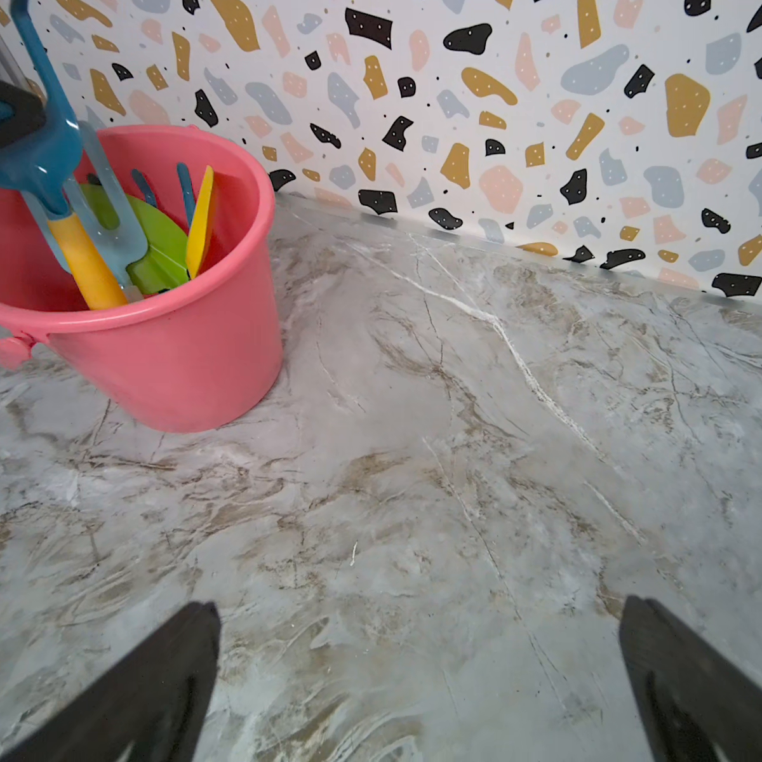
- the bucket at (181,355) side relative to gripper (left/right): left
- required vertical end effector shift to the yellow handle at (92,274), wrist frame: up by 1.6 cm
- the yellow handle at (92,274) lateral position vs fingertips: left by 23.4 cm
- fingertip plane to the bucket at (181,355): 21.9 cm
- axial distance tip to the yellow handle at (92,274): 23.3 cm
